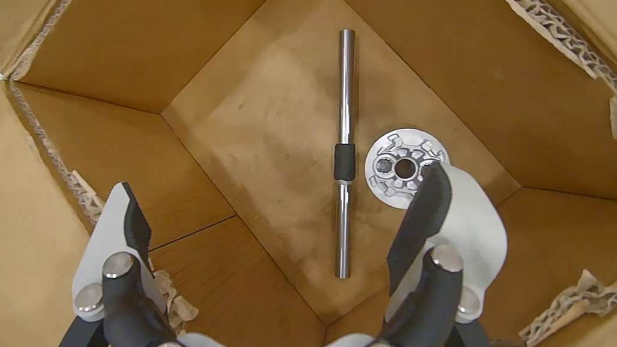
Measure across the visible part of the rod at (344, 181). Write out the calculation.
True size ≈ 22.4 cm
Opposite edges: (344, 29), (344, 278)
Apparent size = 278 − 29 = 249 px
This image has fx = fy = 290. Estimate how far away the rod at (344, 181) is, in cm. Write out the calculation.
Depth = focal length × true size ÷ apparent size = 290 × 22.4 ÷ 249 = 26.1 cm
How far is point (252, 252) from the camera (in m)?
0.282
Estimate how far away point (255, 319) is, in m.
0.222
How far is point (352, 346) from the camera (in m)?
0.061
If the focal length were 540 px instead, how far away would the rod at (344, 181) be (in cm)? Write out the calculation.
Depth = focal length × true size ÷ apparent size = 540 × 22.4 ÷ 249 = 48.6 cm
